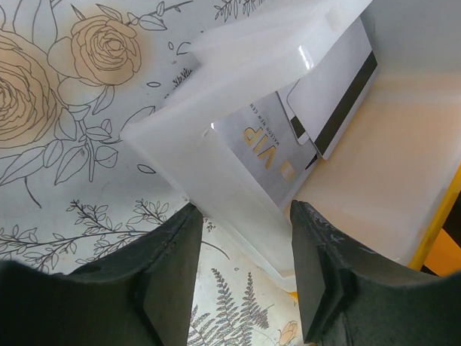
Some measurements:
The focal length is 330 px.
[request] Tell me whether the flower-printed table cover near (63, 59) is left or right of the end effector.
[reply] Easy: left.
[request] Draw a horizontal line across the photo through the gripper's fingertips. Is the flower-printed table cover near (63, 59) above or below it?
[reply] In the photo, the flower-printed table cover near (63, 59) is above the gripper's fingertips.
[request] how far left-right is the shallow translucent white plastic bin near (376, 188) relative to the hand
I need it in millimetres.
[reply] Approximately 71 mm to the right.
